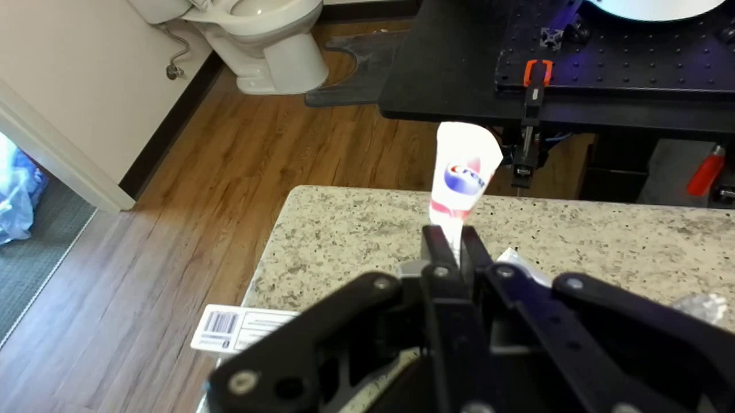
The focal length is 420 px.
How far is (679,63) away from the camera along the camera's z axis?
1.480 ft

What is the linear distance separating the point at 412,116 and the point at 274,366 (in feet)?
1.52

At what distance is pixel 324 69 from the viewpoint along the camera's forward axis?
1.87m

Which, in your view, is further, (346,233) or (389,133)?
(389,133)

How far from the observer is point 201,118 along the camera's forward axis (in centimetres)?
191.1

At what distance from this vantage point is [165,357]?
1.26 metres

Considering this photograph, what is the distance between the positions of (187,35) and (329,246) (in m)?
1.85

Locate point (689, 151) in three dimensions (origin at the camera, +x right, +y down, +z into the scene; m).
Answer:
(0.436, -0.077, 0.577)

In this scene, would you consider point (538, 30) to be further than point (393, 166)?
No

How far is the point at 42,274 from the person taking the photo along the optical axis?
1.55 m

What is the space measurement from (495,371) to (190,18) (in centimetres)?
187.5

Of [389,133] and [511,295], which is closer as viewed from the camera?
[511,295]

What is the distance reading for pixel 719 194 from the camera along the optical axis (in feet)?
1.43

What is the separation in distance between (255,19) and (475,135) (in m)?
1.62

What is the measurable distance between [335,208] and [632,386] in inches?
12.91

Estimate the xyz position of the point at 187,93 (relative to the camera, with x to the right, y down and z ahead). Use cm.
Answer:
(-82.3, -51.1, 189.3)

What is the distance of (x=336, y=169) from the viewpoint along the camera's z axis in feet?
5.12

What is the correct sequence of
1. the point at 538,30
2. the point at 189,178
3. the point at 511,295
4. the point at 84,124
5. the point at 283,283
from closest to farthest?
the point at 511,295, the point at 283,283, the point at 538,30, the point at 84,124, the point at 189,178

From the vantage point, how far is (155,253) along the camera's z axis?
59.13 inches

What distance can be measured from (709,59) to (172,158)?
5.911ft

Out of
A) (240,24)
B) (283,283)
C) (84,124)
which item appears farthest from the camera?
(240,24)

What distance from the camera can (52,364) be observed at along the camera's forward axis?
132.4 cm

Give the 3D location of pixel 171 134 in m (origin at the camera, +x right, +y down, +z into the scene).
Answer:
(-0.864, -0.317, 1.832)
